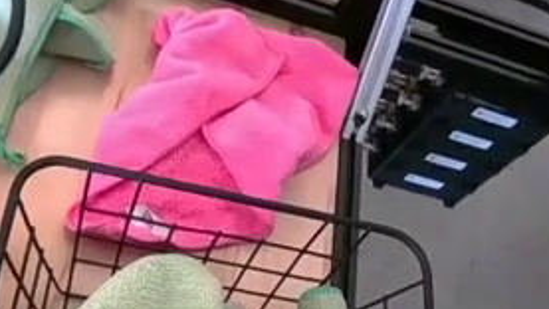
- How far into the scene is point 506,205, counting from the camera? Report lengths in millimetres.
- The camera is 1694 millimetres from point 506,205.
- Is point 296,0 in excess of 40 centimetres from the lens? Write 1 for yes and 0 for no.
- 1
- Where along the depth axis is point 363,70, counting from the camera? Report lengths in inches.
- Point 363,70 sits about 21 inches away.
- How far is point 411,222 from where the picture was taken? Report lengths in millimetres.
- It's about 1560 millimetres away.
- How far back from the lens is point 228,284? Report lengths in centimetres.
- I'd estimate 43 centimetres.
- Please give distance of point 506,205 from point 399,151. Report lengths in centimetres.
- Roughly 110 centimetres.
